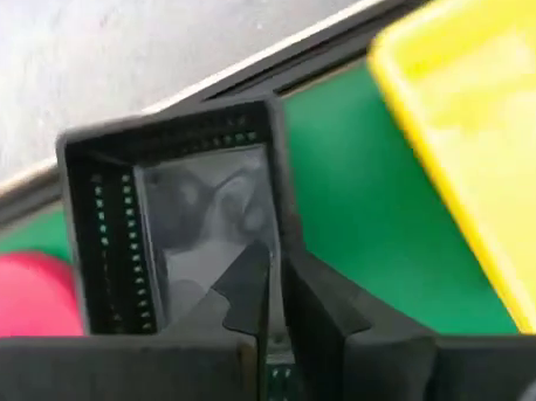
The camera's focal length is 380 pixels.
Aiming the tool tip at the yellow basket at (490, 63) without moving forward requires 0.11 m right and 0.05 m up.
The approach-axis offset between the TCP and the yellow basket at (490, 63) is 0.10 m.
